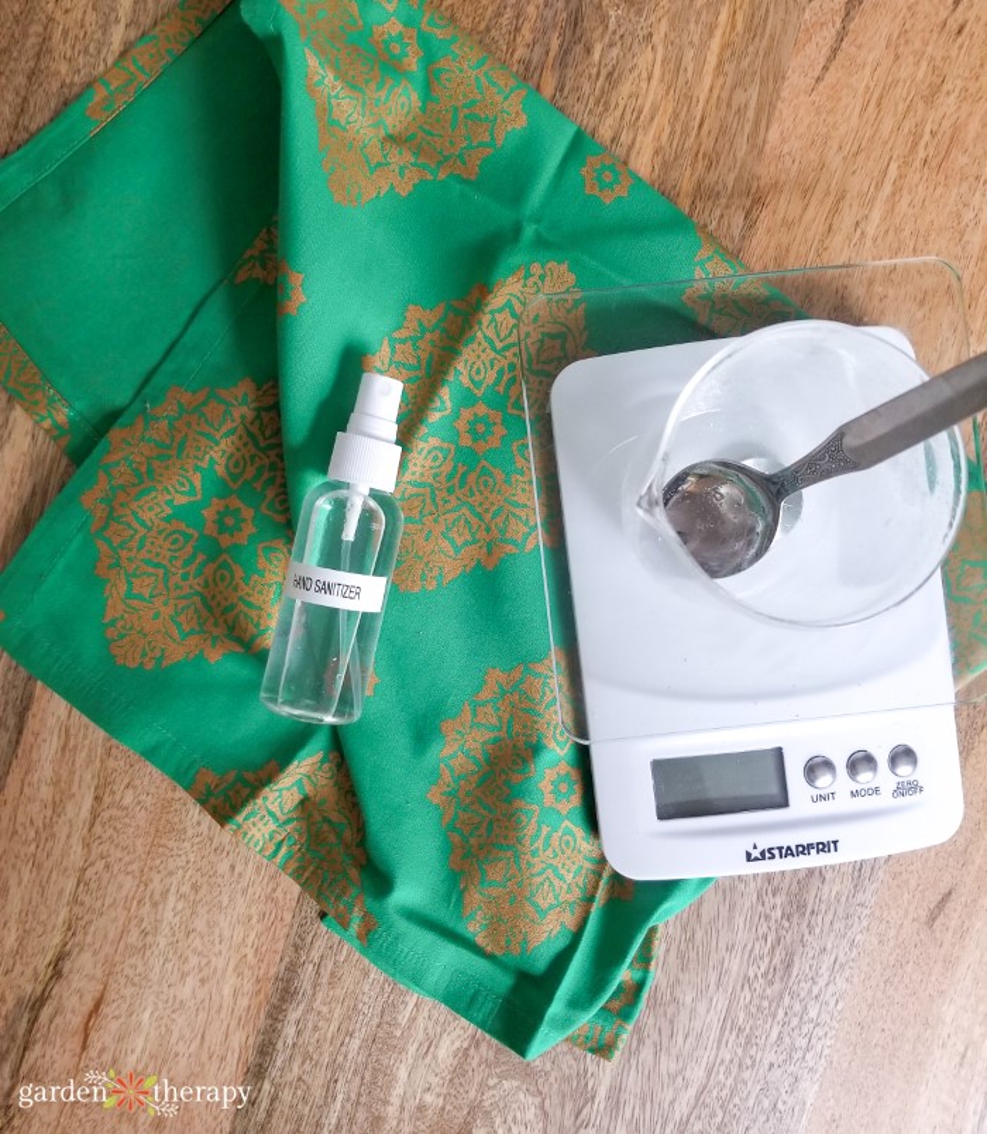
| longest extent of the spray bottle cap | 0.04m |
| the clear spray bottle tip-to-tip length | 0.13m |
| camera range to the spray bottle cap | 0.50m |
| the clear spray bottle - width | 0.04m |
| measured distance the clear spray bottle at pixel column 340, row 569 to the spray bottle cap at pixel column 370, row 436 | 0.05m |
